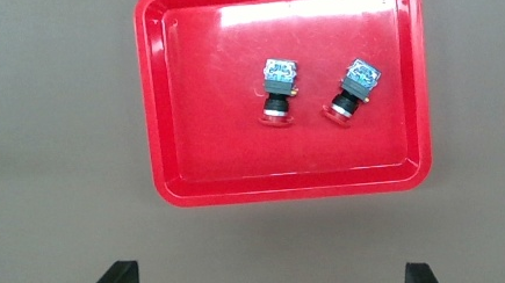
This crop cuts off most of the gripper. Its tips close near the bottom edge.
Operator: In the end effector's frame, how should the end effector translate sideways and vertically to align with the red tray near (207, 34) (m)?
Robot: 0.106 to the left / 0.111 up
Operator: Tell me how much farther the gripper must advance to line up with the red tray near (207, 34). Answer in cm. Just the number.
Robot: 39.8
